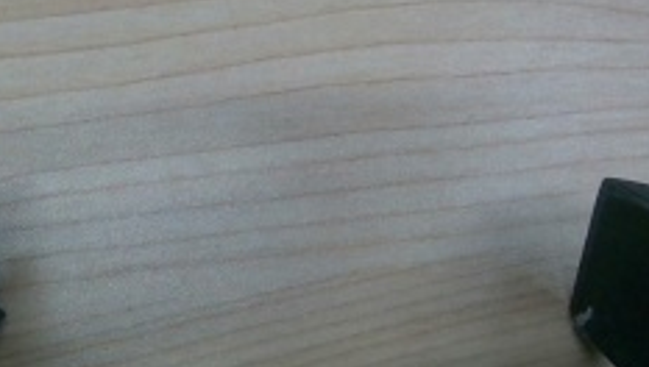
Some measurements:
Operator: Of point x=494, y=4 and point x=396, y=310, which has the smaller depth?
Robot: point x=396, y=310
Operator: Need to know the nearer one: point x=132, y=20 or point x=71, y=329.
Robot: point x=71, y=329
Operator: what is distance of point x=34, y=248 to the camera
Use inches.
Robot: 3.6
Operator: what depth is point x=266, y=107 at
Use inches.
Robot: 4.3
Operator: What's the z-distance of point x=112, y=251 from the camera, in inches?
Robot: 3.7
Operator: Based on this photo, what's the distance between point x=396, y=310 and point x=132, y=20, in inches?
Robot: 2.8
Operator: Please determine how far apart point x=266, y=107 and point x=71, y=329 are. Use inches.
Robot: 2.0
